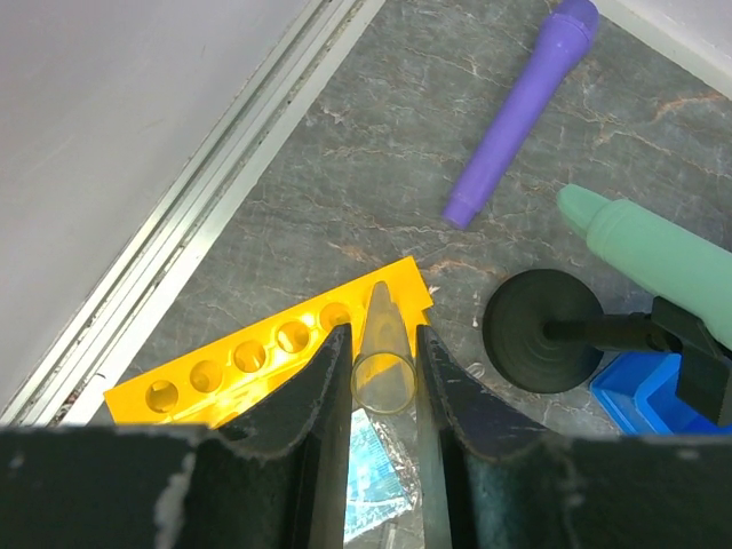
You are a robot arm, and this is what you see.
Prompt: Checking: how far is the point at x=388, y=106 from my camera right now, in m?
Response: 0.456 metres

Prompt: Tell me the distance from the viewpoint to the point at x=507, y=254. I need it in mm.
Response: 443 millimetres

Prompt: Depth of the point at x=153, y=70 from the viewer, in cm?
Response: 36.1 centimetres

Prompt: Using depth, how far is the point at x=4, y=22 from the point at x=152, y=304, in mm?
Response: 243 millimetres

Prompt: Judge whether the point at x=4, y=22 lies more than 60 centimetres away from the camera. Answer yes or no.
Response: No

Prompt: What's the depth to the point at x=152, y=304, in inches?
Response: 17.2 inches

